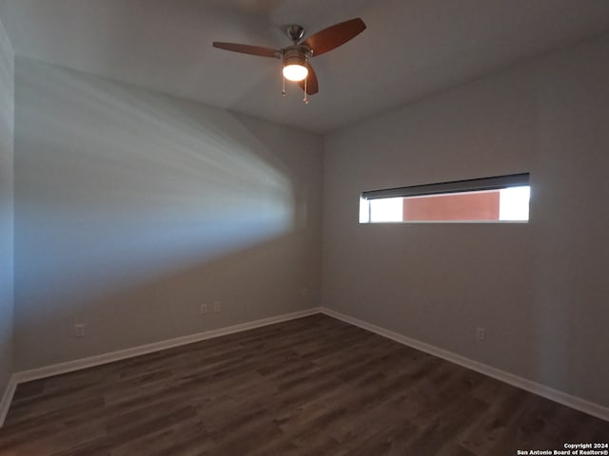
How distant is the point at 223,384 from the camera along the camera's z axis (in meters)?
2.35

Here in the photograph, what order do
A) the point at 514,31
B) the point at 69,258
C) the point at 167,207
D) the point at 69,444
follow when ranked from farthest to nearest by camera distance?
1. the point at 167,207
2. the point at 69,258
3. the point at 514,31
4. the point at 69,444

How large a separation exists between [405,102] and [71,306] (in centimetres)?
385

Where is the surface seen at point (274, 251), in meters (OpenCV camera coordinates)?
(-0.40, 0.31, 3.84)

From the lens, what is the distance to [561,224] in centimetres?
216

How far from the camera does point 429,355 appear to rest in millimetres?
2889

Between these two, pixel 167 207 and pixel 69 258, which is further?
pixel 167 207

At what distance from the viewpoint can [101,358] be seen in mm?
2682

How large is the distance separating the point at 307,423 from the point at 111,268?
2231mm

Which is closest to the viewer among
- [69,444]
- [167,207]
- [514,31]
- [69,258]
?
[69,444]

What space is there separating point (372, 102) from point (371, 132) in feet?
1.64

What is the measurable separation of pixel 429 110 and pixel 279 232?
2.27 m

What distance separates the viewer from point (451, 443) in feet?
5.68

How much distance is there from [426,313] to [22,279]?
3.68 metres

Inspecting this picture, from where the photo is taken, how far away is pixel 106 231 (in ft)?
8.89

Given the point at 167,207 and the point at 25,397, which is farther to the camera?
the point at 167,207

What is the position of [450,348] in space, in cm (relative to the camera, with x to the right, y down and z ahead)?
(143, 118, 281)

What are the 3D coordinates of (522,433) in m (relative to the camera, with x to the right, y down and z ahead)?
(1.37, 1.29, 1.81)

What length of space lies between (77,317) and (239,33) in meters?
2.77

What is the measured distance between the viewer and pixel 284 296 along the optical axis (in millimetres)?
3932

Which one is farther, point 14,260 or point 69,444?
point 14,260

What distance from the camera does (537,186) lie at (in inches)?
89.9

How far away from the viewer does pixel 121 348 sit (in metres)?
2.79
